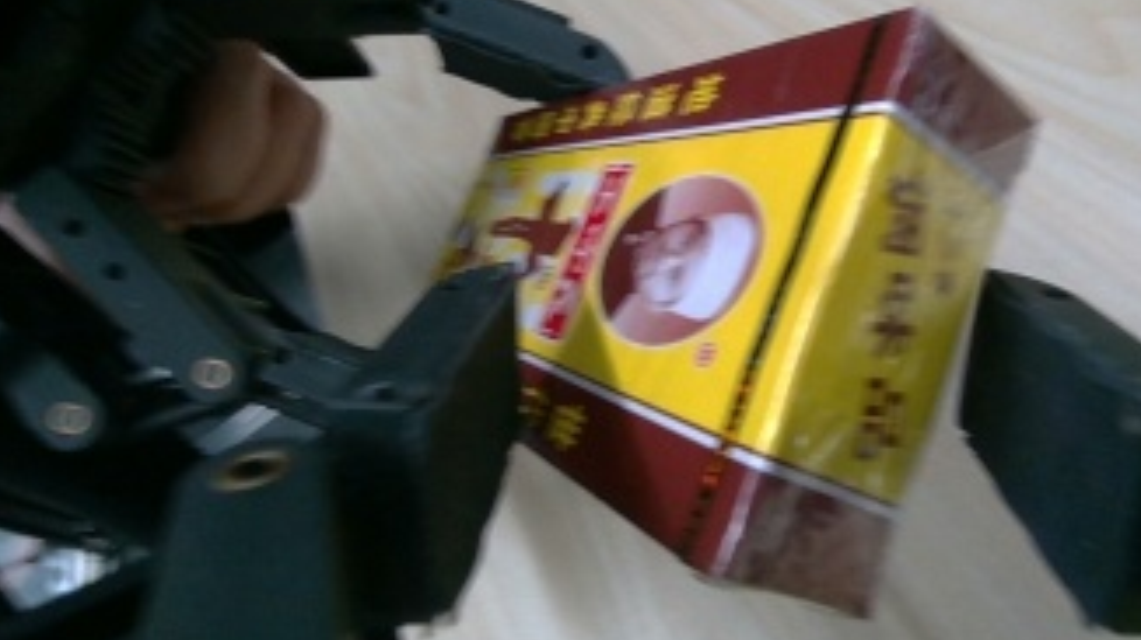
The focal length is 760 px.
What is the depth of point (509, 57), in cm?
13.8
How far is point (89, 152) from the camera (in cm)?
12.9
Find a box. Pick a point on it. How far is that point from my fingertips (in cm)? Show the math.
Where the fingertips would meet: at (727, 302), depth ≈ 11.2 cm
Box: at (736, 211), depth ≈ 8.6 cm
Ahead = object depth - fingertip depth = 8.6 - 11.2 = -2.6 cm
Right of the fingertips ≈ -0.1 cm
Down from the fingertips ≈ -1.2 cm
Straight-line distance = √(ahead² + right² + down²) = √((-2.6)² + (-0.1)² + (-1.2)²) = 2.9 cm
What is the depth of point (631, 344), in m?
0.093
